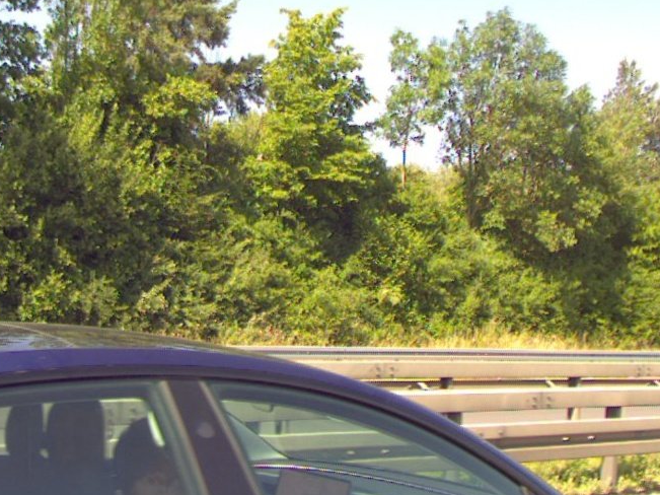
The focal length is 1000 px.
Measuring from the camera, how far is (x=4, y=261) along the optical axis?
24.6m

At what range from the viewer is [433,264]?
3573 centimetres

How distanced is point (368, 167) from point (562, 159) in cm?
800

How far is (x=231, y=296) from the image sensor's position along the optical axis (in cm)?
2961

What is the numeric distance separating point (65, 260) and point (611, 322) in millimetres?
23451

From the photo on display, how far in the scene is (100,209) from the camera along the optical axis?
2703 cm

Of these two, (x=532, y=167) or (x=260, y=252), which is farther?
(x=532, y=167)

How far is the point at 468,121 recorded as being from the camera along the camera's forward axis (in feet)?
136

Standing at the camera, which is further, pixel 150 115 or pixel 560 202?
pixel 560 202

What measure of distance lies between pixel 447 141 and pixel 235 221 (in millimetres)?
12169

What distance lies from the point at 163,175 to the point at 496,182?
15.4m

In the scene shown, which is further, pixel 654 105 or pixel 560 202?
pixel 654 105

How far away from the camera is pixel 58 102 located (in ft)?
88.6

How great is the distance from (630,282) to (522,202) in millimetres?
6664

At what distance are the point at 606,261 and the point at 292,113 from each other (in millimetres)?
16812

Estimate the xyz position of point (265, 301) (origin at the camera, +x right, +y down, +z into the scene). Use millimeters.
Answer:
(-1983, 1532, 29778)

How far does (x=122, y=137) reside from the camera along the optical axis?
2683 centimetres

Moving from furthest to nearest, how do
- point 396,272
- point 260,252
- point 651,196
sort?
point 651,196, point 396,272, point 260,252

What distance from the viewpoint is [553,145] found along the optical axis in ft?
122

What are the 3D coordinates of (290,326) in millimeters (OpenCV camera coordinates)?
(-1238, 2246, 30049)

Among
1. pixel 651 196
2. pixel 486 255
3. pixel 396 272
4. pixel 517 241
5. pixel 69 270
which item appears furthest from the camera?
pixel 651 196

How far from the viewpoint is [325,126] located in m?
32.7

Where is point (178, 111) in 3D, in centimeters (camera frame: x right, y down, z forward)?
(-455, -392, 2985)
